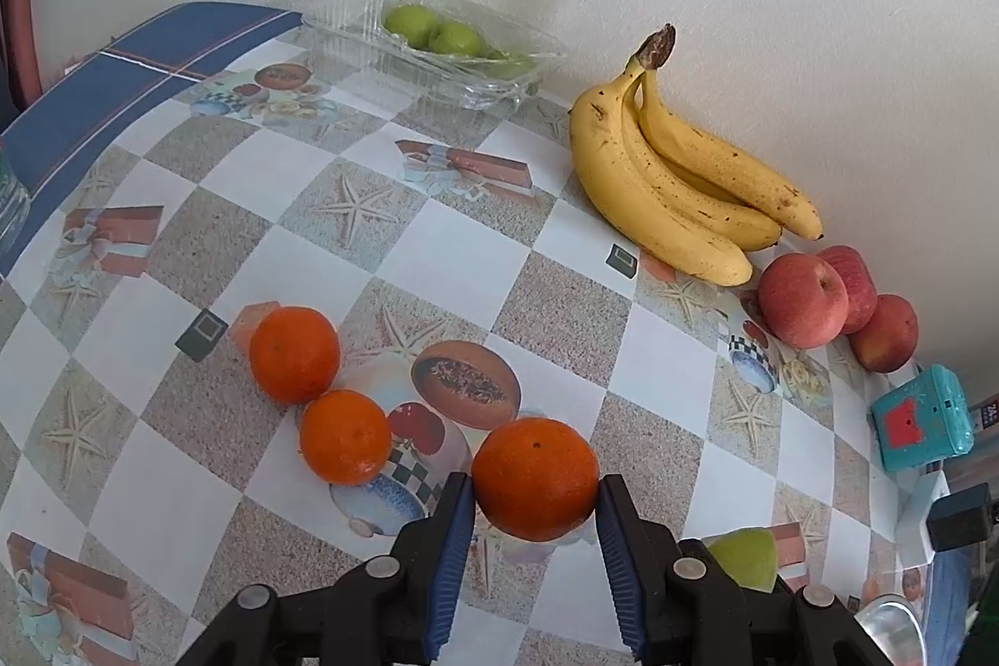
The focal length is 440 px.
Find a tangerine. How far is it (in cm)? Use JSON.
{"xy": [345, 434], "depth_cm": 14.4}
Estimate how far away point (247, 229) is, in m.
0.188
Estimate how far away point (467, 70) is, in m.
0.227
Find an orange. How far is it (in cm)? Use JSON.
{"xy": [536, 473], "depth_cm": 10.9}
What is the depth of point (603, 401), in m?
0.218
